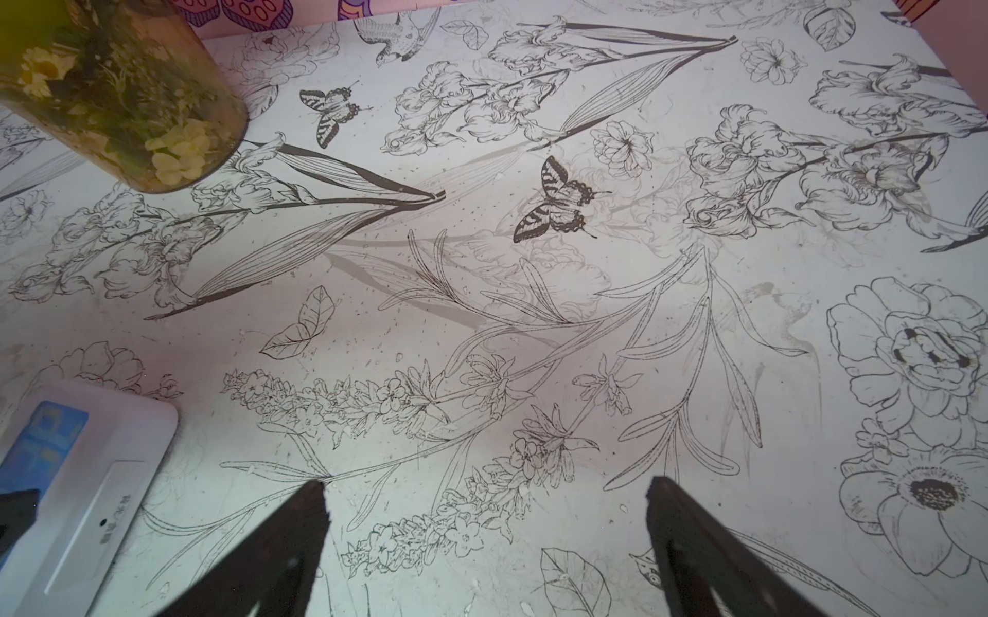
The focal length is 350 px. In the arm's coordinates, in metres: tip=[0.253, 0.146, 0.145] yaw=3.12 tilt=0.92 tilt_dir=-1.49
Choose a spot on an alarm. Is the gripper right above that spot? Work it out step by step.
Alarm: pixel (80, 481)
Spot straight below the gripper: (515, 491)
Offset right in the image ≈ -0.254 m
Offset up in the image ≈ 0.003 m
Image right, in the arm's axes = (cos(yaw), sin(yaw)) = (cos(3.12), sin(3.12)) = (-1.000, 0.022)
Image up, in the arm's axes = (-sin(yaw), cos(yaw)) = (-0.022, -1.000)
Move = offset right × image right + offset up × image up = -0.254 × (-1.000, 0.022) + 0.003 × (-0.022, -1.000) = (0.254, -0.009) m
Target = tip + move = (0.253, 0.146) + (0.254, -0.009) = (0.507, 0.137) m
Length of the move = √(0.254² + (-0.009)²) = 0.254 m
Lined up (within 0.02 m)? 0.254 ≥ 0.02, so no
